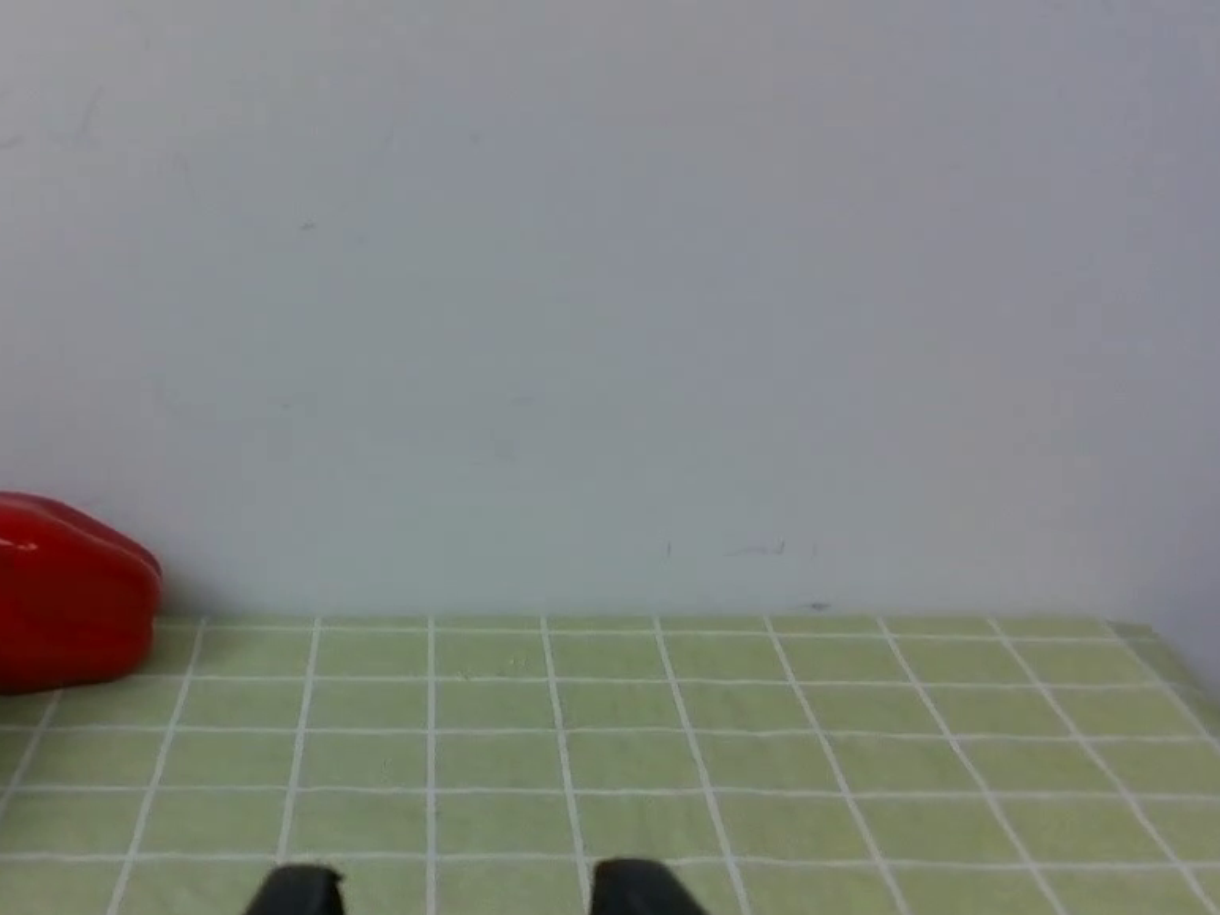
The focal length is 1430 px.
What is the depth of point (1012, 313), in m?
0.561
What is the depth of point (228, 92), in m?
0.526
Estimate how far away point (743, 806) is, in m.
0.485
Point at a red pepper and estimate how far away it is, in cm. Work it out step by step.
Position in the image: (38, 602)
Edges: (20, 692), (56, 503)
Size in the image = √((56 - 20)² + (692 - 503)²) = 192 px
Real size ≈ 7.4 cm
Distance from the camera = focal length · real size / size in the image = 1430 · 7.4 / 192 = 55.1 cm
